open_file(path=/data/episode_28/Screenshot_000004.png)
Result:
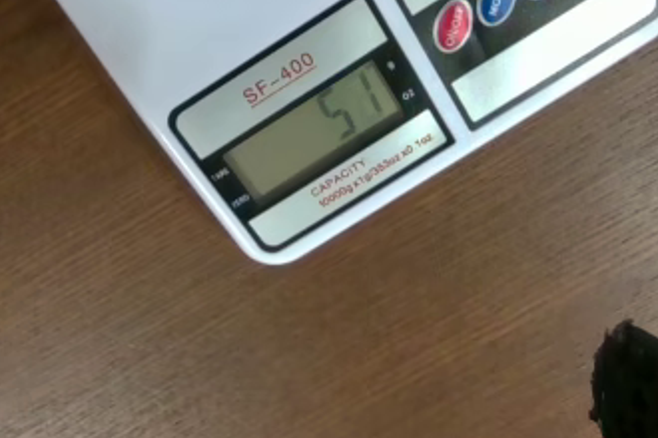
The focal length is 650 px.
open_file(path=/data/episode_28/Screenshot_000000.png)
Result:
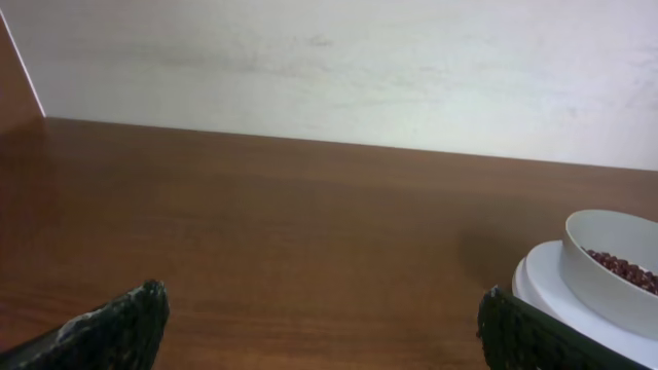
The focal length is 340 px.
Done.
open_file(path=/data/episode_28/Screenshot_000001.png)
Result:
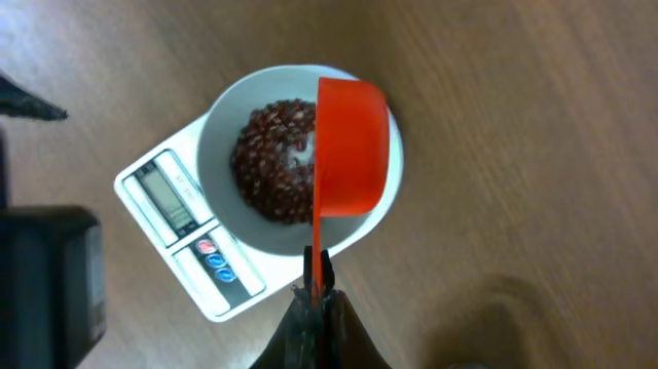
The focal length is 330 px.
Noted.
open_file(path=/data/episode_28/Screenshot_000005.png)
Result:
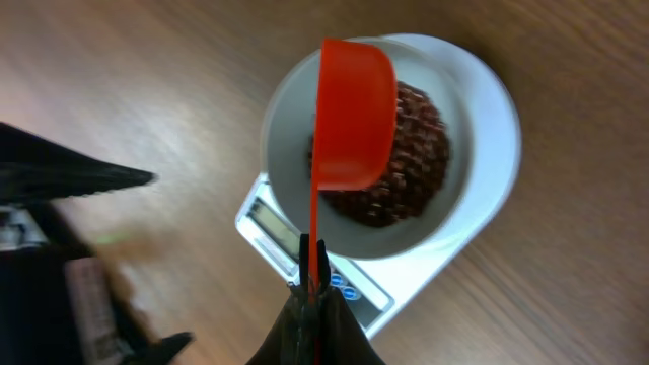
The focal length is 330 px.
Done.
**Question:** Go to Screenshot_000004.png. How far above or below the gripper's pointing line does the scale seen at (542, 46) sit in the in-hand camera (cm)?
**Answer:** Up 0.9cm

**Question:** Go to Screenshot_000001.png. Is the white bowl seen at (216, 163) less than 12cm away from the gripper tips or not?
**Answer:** No

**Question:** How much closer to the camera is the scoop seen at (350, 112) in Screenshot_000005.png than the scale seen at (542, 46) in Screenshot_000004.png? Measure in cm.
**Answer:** 10.6cm

